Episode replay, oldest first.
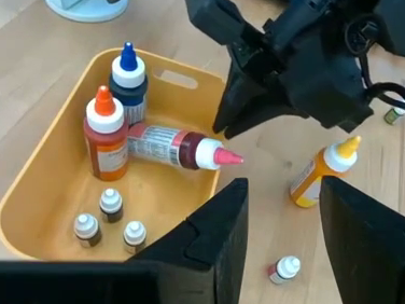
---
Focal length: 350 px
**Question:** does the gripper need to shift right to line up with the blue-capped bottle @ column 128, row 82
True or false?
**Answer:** false

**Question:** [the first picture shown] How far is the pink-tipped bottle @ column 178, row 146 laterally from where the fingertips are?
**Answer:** 7.7 cm left

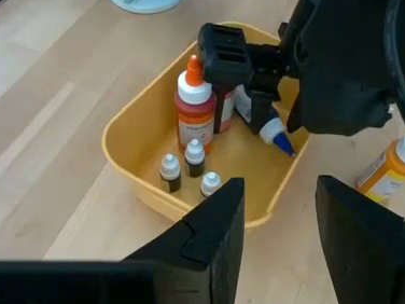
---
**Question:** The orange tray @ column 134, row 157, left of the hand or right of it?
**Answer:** left

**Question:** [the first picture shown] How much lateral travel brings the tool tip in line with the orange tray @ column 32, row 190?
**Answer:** 17.2 cm left

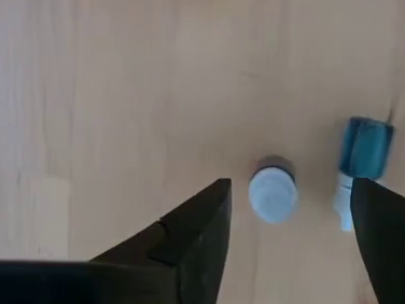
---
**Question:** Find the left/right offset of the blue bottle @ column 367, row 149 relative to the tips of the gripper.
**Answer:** 3.5 cm right

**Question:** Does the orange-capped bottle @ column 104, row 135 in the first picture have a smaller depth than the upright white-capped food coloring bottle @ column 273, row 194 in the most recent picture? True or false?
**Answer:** false

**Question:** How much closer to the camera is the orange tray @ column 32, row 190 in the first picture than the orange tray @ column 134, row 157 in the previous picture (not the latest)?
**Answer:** 5.7 cm

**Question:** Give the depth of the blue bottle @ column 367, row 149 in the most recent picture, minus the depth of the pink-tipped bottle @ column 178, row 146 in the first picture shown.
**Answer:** -18.3 cm

